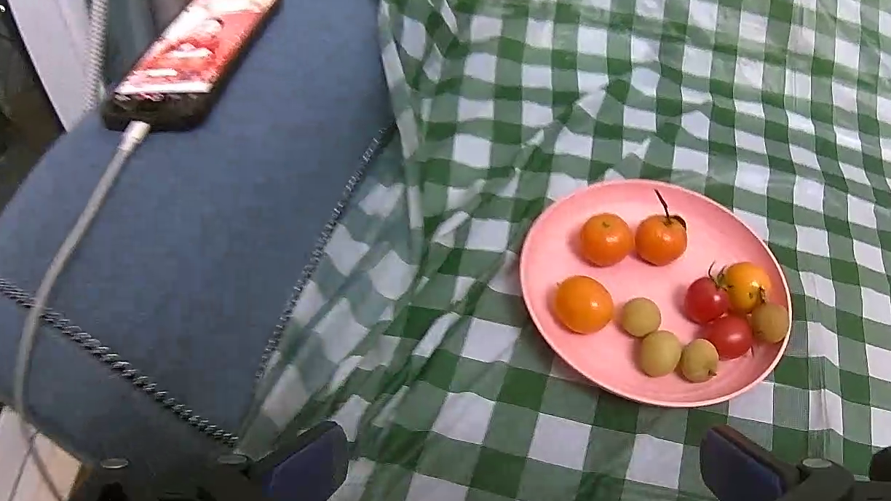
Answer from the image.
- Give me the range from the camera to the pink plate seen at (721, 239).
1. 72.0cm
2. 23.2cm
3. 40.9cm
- 3
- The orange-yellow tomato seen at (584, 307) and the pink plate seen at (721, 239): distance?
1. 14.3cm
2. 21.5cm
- 1
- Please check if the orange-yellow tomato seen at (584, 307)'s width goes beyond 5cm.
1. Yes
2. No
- 2
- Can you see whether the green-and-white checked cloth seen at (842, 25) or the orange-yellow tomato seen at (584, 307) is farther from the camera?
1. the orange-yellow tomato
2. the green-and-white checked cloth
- 2
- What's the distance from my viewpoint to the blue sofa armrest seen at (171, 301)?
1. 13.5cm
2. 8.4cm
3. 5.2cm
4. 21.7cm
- 4
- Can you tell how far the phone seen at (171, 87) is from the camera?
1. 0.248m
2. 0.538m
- 1
